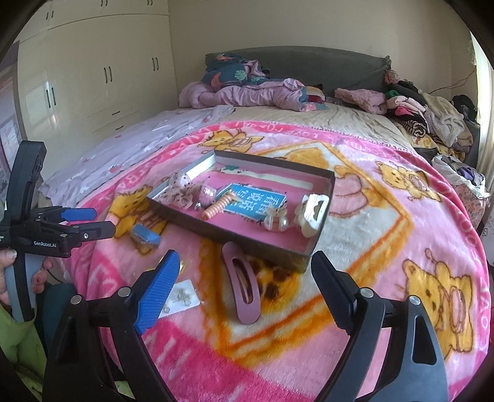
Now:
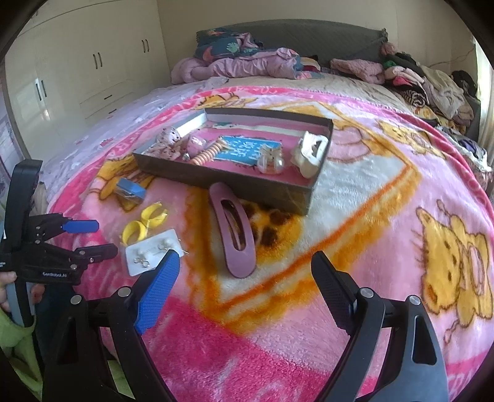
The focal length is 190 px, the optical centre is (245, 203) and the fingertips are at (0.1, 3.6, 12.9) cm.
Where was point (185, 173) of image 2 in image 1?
[198, 226]
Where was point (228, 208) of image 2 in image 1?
[238, 266]
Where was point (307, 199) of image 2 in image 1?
[305, 262]
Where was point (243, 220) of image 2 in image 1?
[251, 278]
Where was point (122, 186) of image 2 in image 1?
[138, 233]
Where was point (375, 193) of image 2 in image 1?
[366, 250]
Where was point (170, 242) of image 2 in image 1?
[188, 293]
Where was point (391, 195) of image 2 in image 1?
[381, 251]
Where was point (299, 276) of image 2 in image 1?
[294, 325]
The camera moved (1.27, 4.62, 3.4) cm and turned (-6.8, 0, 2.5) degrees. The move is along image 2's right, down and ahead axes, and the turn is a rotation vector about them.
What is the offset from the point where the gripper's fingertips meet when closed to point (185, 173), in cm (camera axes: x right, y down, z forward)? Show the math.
In image 1: (198, 226)
Lens distortion: too large to triangulate
Estimated depth ≈ 24.6 cm
Right of the camera ≈ -8.1 cm
Down from the camera ≈ -4.1 cm
From the fingertips = (right, down, depth) - fingertips = (-8.1, -4.1, 24.6) - (0.1, 3.6, 12.9) = (-8.2, -7.7, 11.7) cm
Between the fingers? no
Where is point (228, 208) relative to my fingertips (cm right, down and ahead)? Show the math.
In image 1: (238, 266)
Lens distortion: too large to triangulate
Estimated depth ≈ 20.9 cm
Right of the camera = (x - centre x) * depth / focal length = (228 - 245) * 20.9 / 190 = -1.9 cm
Down from the camera = (y - centre y) * depth / focal length = (208 - 203) * 20.9 / 190 = 0.6 cm
From the fingertips = (right, down, depth) - fingertips = (-1.9, 0.6, 20.9) - (0.1, 3.6, 12.9) = (-2.0, -3.0, 8.0) cm
Between the fingers? no
